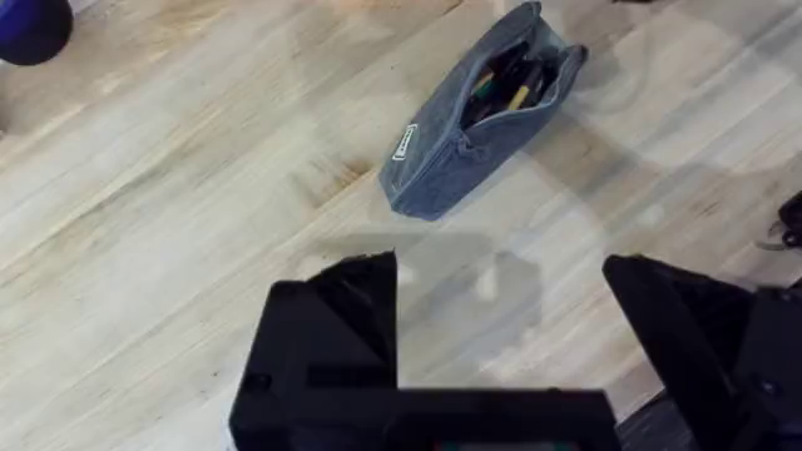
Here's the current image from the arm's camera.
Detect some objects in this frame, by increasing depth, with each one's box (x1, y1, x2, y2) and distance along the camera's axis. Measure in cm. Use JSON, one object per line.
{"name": "gray pencil case", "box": [380, 3, 588, 220], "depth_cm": 38.9}
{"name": "pen", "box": [508, 59, 543, 110], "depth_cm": 44.8}
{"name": "small black object", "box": [778, 192, 802, 248], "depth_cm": 47.6}

